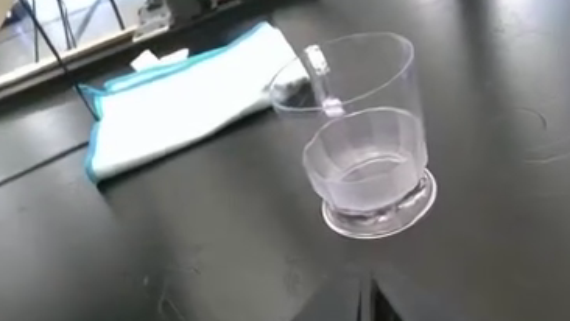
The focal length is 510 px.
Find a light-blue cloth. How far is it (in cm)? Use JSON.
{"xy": [170, 103], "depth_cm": 46.5}
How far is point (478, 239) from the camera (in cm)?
24.8
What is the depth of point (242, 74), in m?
0.465
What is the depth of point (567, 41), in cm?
35.9
